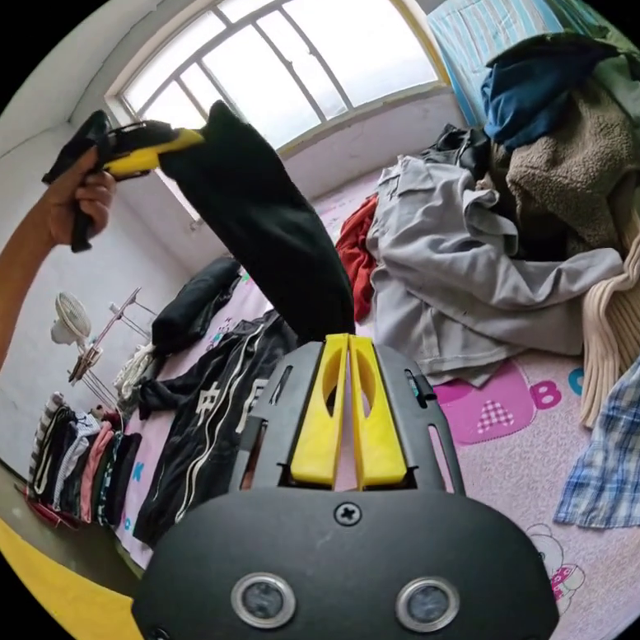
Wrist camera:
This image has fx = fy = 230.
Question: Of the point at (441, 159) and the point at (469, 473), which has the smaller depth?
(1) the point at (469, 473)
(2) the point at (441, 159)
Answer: 1

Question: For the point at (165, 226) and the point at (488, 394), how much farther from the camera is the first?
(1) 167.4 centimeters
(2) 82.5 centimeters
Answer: 1

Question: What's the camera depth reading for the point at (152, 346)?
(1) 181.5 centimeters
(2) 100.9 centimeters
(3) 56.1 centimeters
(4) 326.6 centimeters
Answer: 2

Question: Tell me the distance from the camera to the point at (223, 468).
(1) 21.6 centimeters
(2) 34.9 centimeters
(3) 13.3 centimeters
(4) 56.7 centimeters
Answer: 2

